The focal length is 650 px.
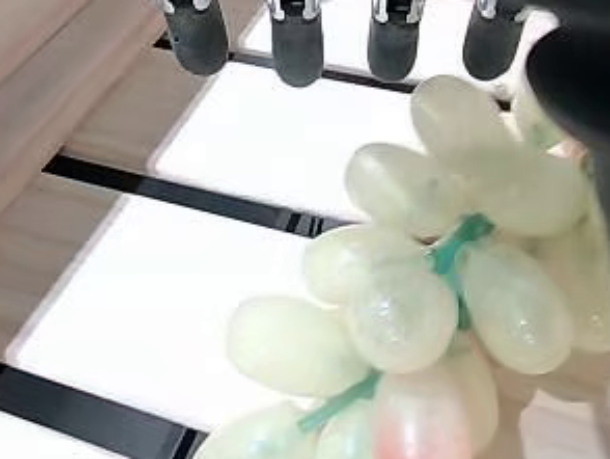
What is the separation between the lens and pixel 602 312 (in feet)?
0.525

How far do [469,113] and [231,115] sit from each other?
116 millimetres

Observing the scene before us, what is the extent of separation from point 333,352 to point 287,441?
2.4cm

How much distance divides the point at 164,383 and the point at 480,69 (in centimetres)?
12.2

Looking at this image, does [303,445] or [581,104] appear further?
[303,445]

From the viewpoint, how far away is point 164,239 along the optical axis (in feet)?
0.732

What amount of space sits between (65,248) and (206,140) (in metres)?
0.064

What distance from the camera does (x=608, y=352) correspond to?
17.0 cm

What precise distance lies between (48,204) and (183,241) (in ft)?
0.186

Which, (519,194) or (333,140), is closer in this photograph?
(519,194)

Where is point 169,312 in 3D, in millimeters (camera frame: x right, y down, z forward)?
(-42, 26, 205)

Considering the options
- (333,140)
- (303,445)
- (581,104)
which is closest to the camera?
(581,104)

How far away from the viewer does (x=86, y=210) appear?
0.237 meters

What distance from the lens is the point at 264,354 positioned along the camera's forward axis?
0.548 ft

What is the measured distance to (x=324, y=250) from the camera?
0.179 meters

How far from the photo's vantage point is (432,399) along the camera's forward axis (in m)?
0.142

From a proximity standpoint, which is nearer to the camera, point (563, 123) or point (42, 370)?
point (563, 123)

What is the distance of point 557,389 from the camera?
16.8cm

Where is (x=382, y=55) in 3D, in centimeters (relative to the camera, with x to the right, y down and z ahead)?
(1.9, -4.2, 15.6)

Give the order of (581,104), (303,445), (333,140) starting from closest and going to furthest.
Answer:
(581,104) → (303,445) → (333,140)

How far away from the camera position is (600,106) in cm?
6.1

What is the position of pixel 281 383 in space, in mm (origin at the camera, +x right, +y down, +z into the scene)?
(-6, 39, 166)
